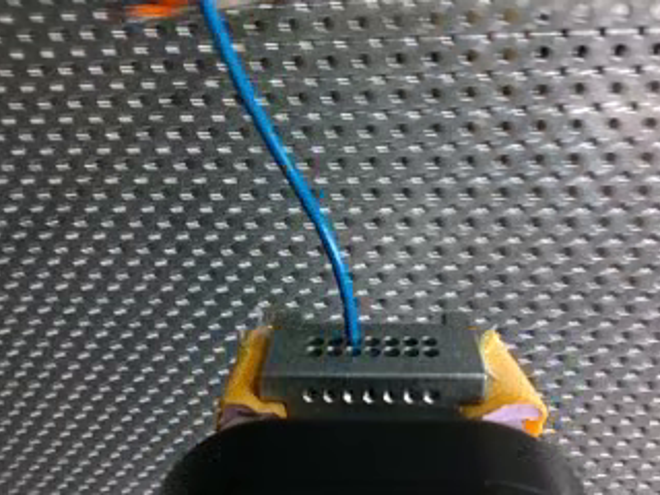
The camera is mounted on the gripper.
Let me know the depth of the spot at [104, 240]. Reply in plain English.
Looking through the camera, the spot at [104, 240] is about 43.8 cm away.
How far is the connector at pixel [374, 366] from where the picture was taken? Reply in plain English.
The connector at pixel [374, 366] has a depth from the camera of 11.3 cm.
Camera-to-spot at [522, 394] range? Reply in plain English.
Looking through the camera, the spot at [522, 394] is about 11.3 cm away.
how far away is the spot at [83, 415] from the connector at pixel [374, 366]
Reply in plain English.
The spot at [83, 415] lies at a distance from the connector at pixel [374, 366] of about 46.7 cm.
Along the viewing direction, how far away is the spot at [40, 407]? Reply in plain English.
Relative to the camera, the spot at [40, 407] sits at a depth of 51.7 cm.
